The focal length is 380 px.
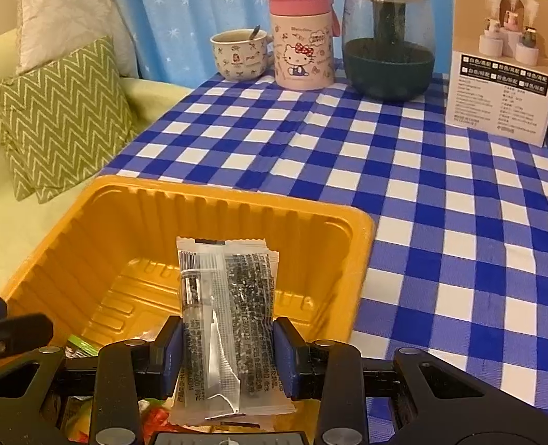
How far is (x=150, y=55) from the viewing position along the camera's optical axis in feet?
3.815

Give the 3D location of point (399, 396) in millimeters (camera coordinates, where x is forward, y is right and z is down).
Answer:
(79, 30, 39)

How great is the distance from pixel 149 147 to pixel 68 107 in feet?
2.253

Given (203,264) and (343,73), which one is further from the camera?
(343,73)

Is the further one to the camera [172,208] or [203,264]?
[172,208]

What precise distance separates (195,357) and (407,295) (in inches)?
7.26

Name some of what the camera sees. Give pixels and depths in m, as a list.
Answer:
- tray (333,233): 0.242 m

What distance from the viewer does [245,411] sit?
125 millimetres

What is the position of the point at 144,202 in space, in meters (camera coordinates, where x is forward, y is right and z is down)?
(0.279, -0.097, -0.016)

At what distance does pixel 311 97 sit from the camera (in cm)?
50.3

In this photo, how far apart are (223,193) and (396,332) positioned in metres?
0.151

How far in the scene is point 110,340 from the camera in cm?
25.5

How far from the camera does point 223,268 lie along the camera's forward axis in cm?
15.1

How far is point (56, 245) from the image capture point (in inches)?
9.65

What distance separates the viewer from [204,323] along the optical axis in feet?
0.447

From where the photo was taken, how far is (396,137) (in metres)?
0.417

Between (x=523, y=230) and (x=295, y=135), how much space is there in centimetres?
26.2

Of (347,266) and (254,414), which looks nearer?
(254,414)
